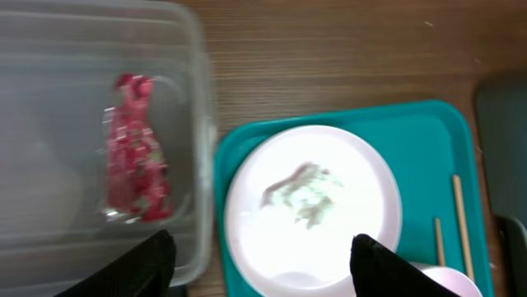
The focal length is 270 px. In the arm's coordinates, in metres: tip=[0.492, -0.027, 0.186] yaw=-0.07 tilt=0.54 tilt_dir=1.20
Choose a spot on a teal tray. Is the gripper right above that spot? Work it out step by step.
Teal tray: pixel (416, 132)
Spot straight below the gripper: (232, 194)
Offset right in the image ≈ 0.220 m
Offset up in the image ≈ 0.071 m
Image right, in the arm's axes = (cos(yaw), sin(yaw)) = (cos(-0.07), sin(-0.07)) = (0.998, -0.070)
Image up, in the arm's axes = (-sin(yaw), cos(yaw)) = (0.070, 0.998)
Move = offset right × image right + offset up × image up = 0.220 × (0.998, -0.070) + 0.071 × (0.070, 0.998) = (0.225, 0.055) m
Target = tip + move = (0.492, -0.027) + (0.225, 0.055) = (0.717, 0.028) m
Distance to move = √(0.225² + 0.055²) = 0.232 m
Lined up (within 0.02 m)? 0.232 ≥ 0.02, so no
